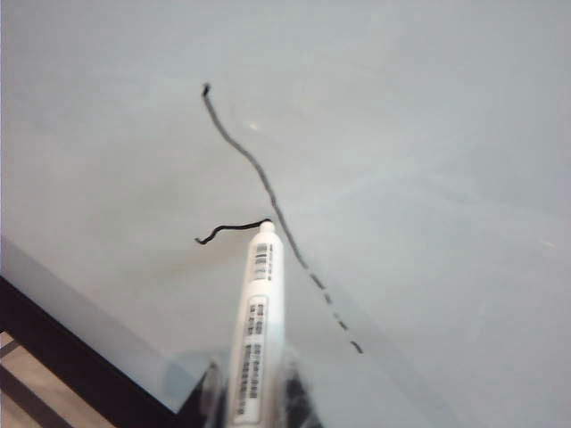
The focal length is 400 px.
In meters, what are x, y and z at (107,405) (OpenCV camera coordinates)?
(-0.169, 0.178, 0.376)

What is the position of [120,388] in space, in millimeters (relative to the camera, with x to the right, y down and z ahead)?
(-163, 168, 391)

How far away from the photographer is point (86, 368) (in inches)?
15.76

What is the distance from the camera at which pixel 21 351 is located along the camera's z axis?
0.400 meters

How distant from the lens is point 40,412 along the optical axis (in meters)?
0.360

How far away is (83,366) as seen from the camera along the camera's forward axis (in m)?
0.402

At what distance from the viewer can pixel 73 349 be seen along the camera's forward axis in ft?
1.358

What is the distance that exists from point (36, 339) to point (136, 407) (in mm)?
132

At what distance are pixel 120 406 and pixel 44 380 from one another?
0.254ft

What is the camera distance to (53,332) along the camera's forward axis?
0.425m

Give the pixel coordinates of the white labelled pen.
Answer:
(260, 322)

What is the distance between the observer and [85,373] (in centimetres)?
39.7

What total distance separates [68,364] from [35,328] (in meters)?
0.061

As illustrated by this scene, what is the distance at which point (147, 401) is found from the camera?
1.267ft

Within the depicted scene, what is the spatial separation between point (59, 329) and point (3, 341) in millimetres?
50
